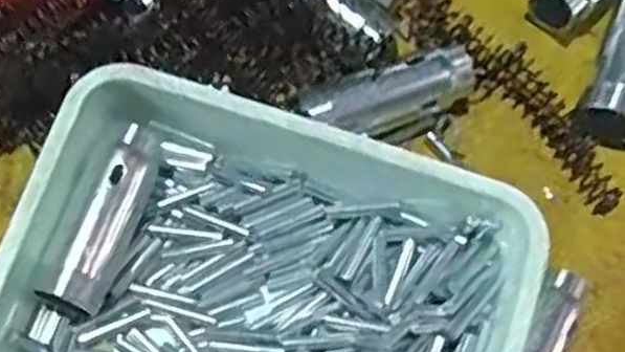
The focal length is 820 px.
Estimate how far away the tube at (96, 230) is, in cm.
29.0
